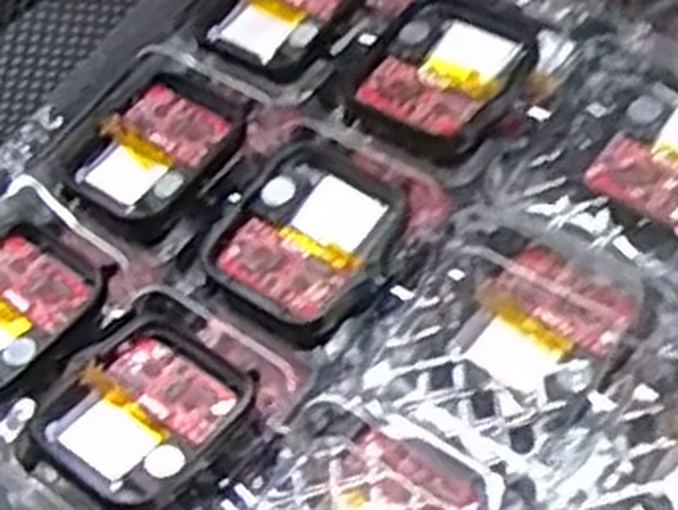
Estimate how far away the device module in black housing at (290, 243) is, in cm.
26.0
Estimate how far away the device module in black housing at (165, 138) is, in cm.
28.6
